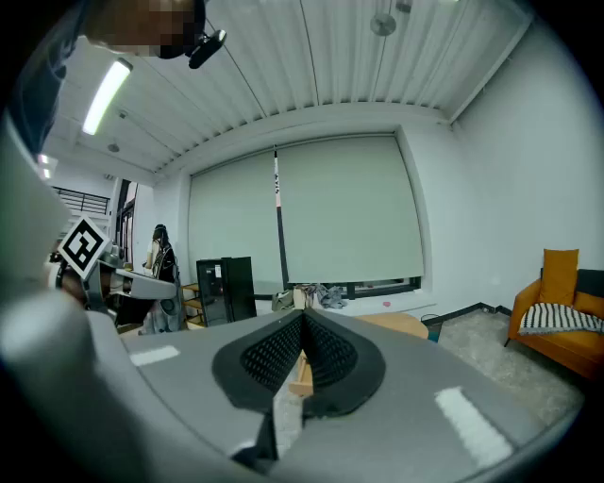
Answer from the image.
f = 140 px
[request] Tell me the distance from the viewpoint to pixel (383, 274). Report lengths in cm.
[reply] 148.2 cm from the camera.
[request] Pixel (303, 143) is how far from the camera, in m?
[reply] Looks like 1.730 m.
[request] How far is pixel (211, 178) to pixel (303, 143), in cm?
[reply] 159.5 cm or so.
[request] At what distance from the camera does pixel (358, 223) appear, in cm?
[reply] Approximately 156.7 cm.
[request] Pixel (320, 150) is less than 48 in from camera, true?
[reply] nope
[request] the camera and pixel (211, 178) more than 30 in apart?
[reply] yep
